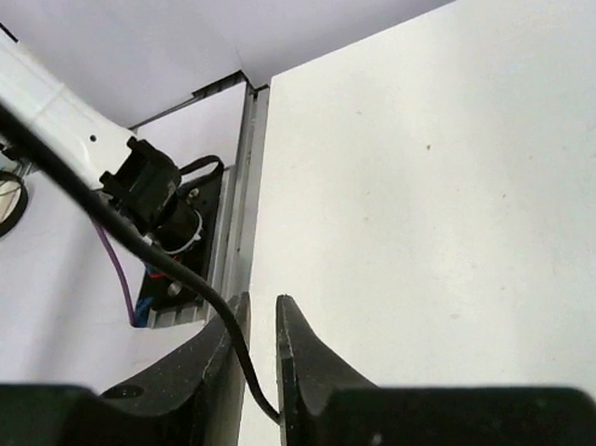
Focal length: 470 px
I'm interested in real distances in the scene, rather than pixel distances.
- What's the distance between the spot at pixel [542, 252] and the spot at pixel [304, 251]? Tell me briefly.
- The distance is about 223 millimeters.
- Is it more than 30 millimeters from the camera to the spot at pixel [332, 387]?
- Yes
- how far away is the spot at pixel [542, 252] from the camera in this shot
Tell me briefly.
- I'd say 386 millimeters.
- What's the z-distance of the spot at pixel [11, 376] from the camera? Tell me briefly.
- 602 millimeters.
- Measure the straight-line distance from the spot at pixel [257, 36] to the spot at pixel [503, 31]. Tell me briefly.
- 346 millimeters
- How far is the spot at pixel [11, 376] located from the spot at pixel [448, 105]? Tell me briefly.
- ~646 millimeters
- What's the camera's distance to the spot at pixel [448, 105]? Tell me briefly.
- 534 millimeters or so.
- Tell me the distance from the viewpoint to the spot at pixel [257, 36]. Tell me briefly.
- The depth is 727 millimeters.
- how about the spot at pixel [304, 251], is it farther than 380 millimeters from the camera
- Yes
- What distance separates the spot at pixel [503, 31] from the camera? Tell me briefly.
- 564 millimeters or so.
